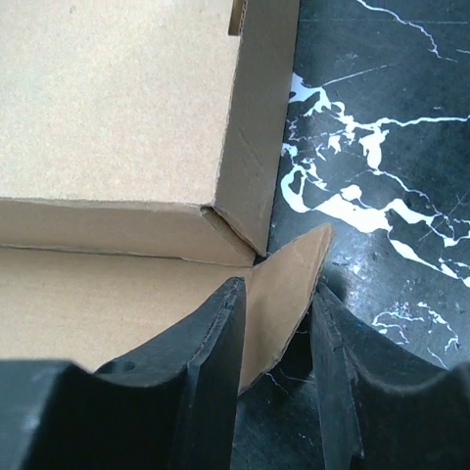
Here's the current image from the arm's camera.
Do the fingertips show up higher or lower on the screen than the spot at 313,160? lower
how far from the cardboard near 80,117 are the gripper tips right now 88 mm
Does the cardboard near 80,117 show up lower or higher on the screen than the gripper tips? higher
